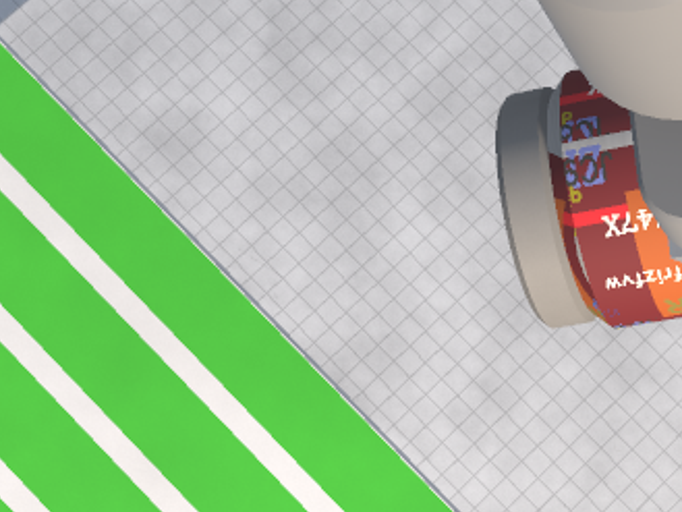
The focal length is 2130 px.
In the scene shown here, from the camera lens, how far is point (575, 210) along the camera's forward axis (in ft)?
1.949

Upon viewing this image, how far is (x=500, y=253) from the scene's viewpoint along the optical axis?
1.433 m

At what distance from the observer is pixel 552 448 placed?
1404 millimetres

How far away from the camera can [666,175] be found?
502 millimetres
